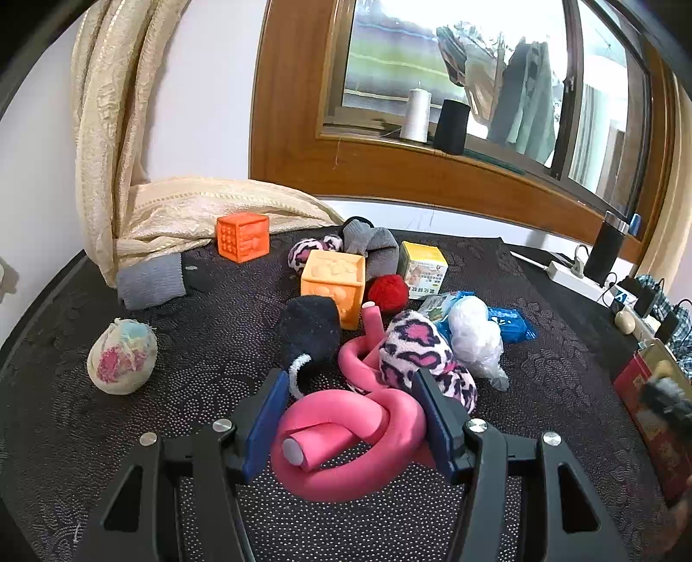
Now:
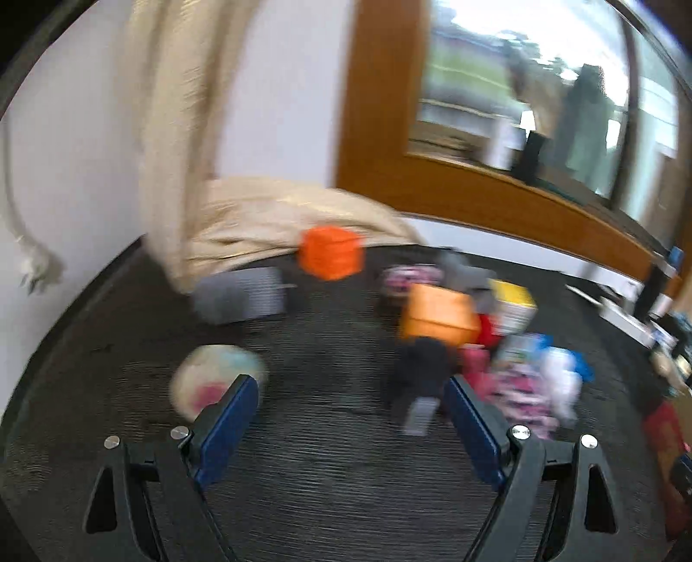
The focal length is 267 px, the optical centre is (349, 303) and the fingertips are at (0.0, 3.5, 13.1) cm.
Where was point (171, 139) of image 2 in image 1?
[95, 147]
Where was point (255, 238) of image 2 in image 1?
[175, 232]
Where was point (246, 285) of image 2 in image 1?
[159, 271]
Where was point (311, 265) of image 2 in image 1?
[224, 251]
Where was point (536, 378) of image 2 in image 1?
[444, 329]
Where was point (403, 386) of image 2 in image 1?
[286, 347]
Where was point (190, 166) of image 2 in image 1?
[113, 170]
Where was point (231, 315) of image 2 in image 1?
[146, 301]
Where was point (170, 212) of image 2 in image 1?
[97, 213]
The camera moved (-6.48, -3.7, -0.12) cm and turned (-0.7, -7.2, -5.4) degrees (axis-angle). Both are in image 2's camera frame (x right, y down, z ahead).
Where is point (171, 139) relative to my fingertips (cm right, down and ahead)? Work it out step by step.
Match in image 1: (95, 147)
Lens distortion: too large to triangulate
Estimated depth ≈ 16.8 cm
Right of the camera ≈ -16.4 cm
Down from the camera ≈ -15.1 cm
Offset = (right, down, depth) − fingertips = (-16.4, -15.1, 16.8) − (0.0, 3.5, 13.1) = (-16.4, -18.6, 3.7) cm
Between the fingers? no
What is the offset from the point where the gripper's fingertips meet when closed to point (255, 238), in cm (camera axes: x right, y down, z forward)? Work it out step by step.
Match in image 1: (175, 232)
Lens distortion: too large to triangulate
Estimated depth ≈ 32.5 cm
Right of the camera ≈ -12.3 cm
Down from the camera ≈ -8.5 cm
Offset = (right, down, depth) − fingertips = (-12.3, -8.5, 32.5) − (0.0, 3.5, 13.1) = (-12.3, -12.0, 19.4) cm
Between the fingers? no
